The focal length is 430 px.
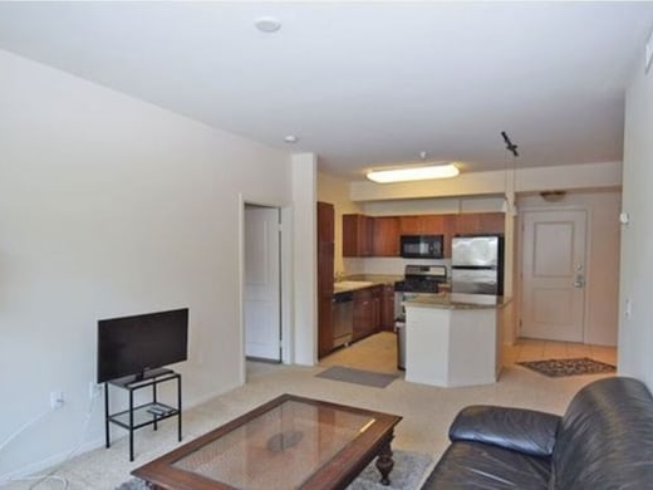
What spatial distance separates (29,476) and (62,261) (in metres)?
1.35

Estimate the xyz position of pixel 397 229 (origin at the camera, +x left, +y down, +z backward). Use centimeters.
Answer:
(-127, -28, -767)

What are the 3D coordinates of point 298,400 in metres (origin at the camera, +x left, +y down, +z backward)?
(0.19, 1.07, -2.99)

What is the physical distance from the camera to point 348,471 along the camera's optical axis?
203 cm

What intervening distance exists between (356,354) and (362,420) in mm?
3281

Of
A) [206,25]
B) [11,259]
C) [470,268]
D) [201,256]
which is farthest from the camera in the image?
[470,268]

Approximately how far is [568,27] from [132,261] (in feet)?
10.8

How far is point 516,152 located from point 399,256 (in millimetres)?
3130

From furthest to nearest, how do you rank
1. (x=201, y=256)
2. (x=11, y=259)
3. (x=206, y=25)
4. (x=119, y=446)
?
(x=201, y=256) → (x=119, y=446) → (x=11, y=259) → (x=206, y=25)

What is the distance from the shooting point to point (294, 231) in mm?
5421

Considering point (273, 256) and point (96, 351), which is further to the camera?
point (273, 256)

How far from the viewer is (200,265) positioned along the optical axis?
4097 millimetres

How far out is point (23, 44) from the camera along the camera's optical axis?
2.56 meters

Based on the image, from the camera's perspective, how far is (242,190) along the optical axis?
4623mm

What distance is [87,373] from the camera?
3102 mm

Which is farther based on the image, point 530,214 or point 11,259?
point 530,214

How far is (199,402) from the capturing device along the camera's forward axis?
4058 mm

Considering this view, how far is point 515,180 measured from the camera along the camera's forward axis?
6112 millimetres

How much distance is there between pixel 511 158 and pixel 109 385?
5.04 meters

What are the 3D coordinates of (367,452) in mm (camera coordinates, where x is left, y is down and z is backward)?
(-211, 1066, -2210)

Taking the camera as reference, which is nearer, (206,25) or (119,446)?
(206,25)

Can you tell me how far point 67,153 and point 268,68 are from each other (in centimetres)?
150

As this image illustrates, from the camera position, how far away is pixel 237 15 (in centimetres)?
217
